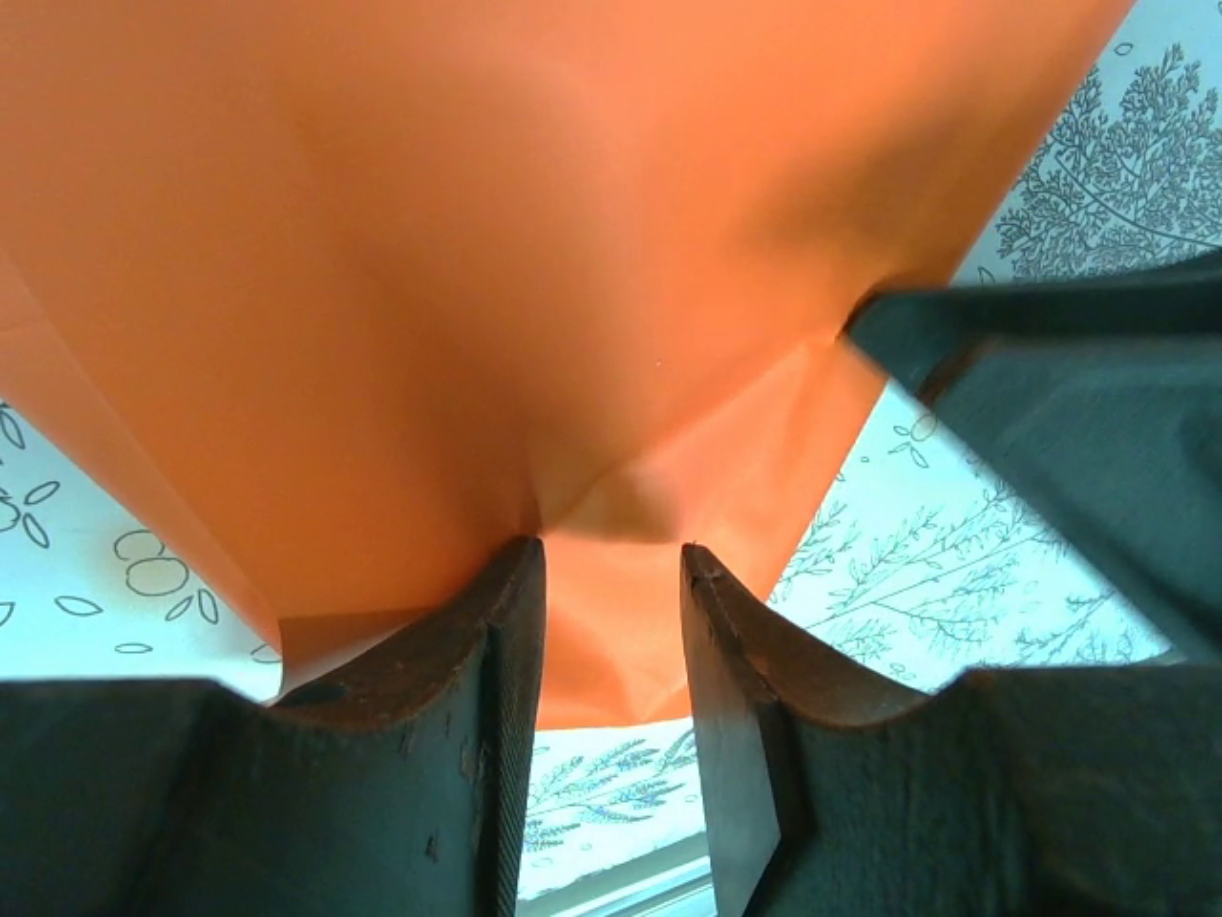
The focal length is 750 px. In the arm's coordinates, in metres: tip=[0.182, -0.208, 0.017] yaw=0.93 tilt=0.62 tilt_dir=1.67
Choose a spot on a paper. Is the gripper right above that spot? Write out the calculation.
Paper: at (535, 249)
Spot straight below the gripper: (591, 533)
Offset right in the picture: about -0.011 m
Offset up in the picture: about 0.059 m
Picture right, in the arm's axes = (cos(yaw), sin(yaw)) = (cos(0.93), sin(0.93)) = (0.598, 0.802)
Picture up, in the arm's axes = (-sin(yaw), cos(yaw)) = (-0.802, 0.598)
Move = offset right * picture right + offset up * picture up = -0.011 * (0.598, 0.802) + 0.059 * (-0.802, 0.598) = (-0.054, 0.026) m
New position = tip + move = (0.182, -0.208) + (-0.054, 0.026) = (0.128, -0.182) m
Distance to move = sqrt((-0.054)^2 + 0.026^2) = 0.060 m
Lined up (within 0.02 m)? 0.060 >= 0.02, so no
